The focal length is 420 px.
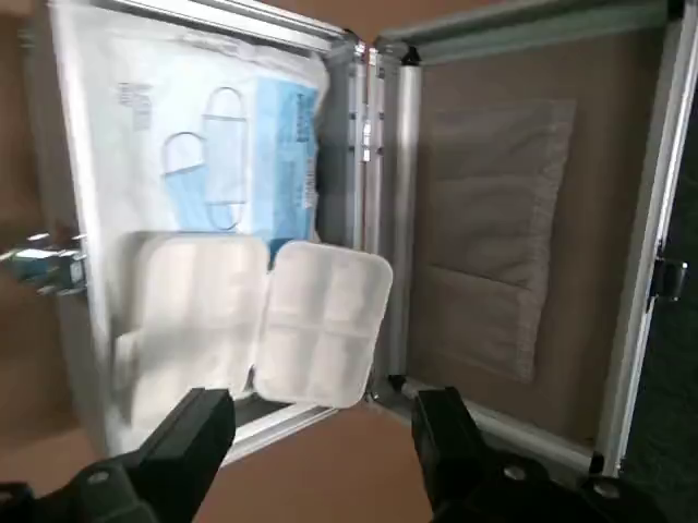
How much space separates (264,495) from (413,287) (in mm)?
278

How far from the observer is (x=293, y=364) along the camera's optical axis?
273 mm

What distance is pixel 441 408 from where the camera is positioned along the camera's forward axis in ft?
0.403

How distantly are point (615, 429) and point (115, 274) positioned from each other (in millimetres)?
260

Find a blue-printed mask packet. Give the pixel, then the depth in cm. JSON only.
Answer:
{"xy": [235, 142], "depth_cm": 23.3}

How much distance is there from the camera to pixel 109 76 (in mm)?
189

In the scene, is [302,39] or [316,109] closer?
[302,39]

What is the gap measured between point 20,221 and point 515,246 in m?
0.293

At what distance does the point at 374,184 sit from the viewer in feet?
0.911

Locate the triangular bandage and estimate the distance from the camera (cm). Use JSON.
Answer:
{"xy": [485, 234], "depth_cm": 25.3}

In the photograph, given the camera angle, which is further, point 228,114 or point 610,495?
point 228,114

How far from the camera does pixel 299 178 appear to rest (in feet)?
0.870

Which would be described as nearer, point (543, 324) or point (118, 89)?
point (118, 89)

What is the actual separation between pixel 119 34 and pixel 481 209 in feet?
0.677

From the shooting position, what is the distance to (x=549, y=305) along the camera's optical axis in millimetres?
235

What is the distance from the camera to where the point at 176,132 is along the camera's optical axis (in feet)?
0.697

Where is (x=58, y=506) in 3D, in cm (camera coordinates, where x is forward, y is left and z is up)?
(8.1, 5.7, -4.6)

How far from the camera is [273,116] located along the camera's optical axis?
24.3cm

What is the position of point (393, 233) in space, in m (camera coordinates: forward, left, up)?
(0.292, -0.028, 0.022)
